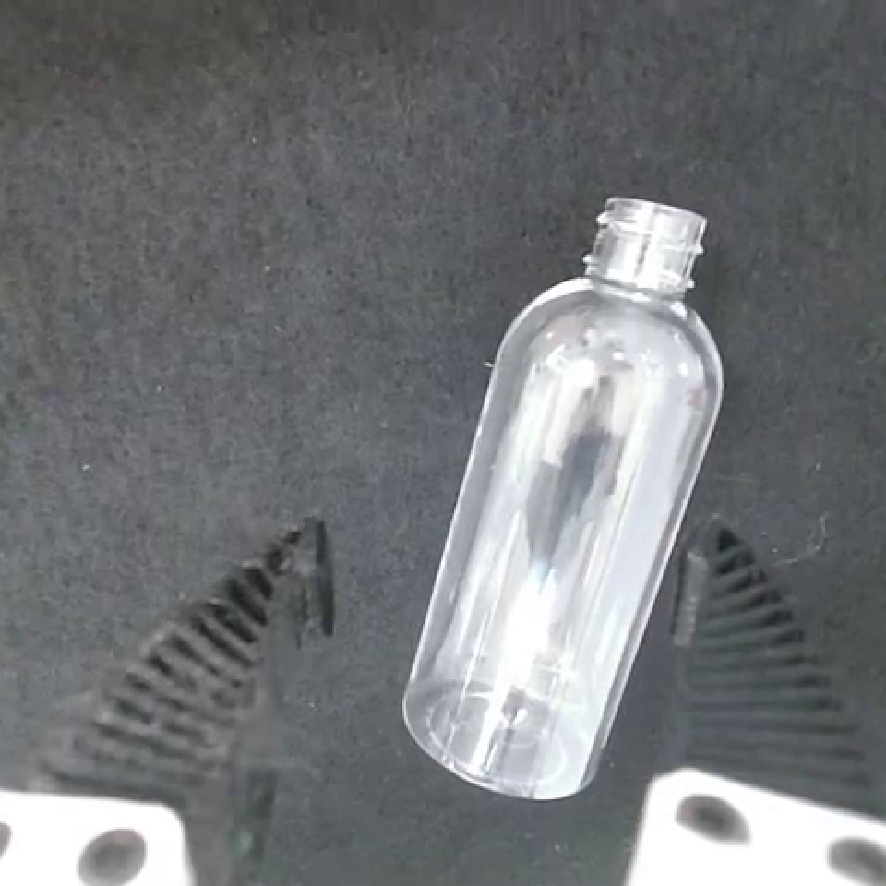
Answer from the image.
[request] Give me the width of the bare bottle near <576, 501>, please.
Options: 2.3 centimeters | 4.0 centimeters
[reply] 4.0 centimeters
